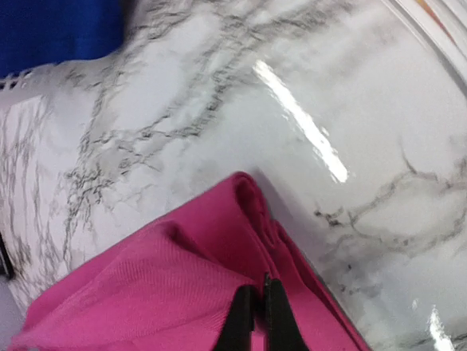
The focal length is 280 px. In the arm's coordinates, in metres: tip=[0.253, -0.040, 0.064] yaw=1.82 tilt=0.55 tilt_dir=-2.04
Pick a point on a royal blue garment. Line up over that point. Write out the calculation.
Royal blue garment: at (60, 15)
Going straight down, the gripper lands at: (291, 245)
Error right in the image ≈ -0.139 m
Error up in the image ≈ 0.144 m
Image right, in the arm's axes = (cos(yaw), sin(yaw)) = (cos(1.82), sin(1.82)) = (-0.247, 0.969)
Image up, in the arm's axes = (-sin(yaw), cos(yaw)) = (-0.969, -0.247)
Move = error right × image right + error up × image up = -0.139 × (-0.247, 0.969) + 0.144 × (-0.969, -0.247) = (-0.105, -0.170) m
Goal = tip + move = (0.253, -0.040) + (-0.105, -0.170) = (0.148, -0.210) m
Length of the move = √((-0.105)² + (-0.170)²) = 0.200 m
Lined up before moving (within 0.02 m)? 0.200 ≥ 0.02, so no
